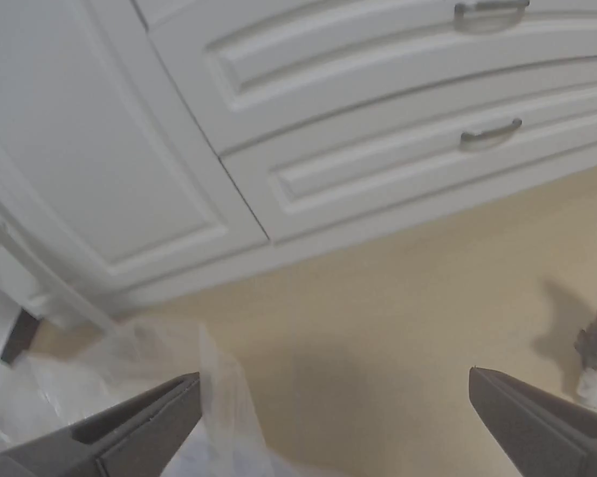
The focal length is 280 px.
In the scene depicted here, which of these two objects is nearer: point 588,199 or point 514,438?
point 514,438

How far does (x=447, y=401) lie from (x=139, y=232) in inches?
21.33

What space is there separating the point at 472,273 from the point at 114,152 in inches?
22.45

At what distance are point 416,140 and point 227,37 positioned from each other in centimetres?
28.2

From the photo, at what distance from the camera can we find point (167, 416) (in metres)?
0.07

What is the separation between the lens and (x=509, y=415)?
2.39 inches

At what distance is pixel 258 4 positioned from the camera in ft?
0.81

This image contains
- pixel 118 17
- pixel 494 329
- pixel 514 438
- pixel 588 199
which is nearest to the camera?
pixel 514 438

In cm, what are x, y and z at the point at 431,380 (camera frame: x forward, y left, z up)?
(31.4, -16.8, -18.5)

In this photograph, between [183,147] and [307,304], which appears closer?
[183,147]

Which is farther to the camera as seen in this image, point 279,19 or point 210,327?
point 210,327

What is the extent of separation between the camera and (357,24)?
10.29 inches

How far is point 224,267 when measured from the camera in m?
0.55

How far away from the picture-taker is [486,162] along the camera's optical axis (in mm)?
393

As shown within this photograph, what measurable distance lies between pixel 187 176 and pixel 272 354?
0.30m

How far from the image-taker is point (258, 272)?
0.57m

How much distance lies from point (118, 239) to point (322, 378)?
42.6 cm

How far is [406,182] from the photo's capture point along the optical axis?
1.378 ft

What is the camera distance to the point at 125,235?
472 mm

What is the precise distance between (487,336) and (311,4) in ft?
1.52

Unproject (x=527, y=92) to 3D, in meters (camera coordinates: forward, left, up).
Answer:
(0.305, -0.337, 0.221)

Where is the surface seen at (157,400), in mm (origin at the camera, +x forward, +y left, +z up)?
(70, 41, -45)

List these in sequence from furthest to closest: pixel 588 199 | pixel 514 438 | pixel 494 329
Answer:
pixel 588 199
pixel 494 329
pixel 514 438
